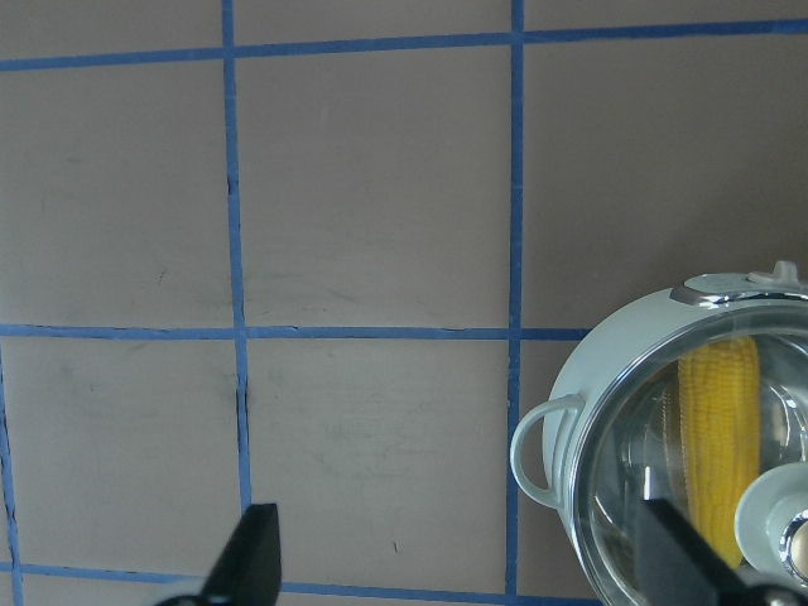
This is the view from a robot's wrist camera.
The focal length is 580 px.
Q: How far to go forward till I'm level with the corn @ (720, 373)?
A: 22.1 cm
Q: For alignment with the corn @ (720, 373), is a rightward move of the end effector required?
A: yes
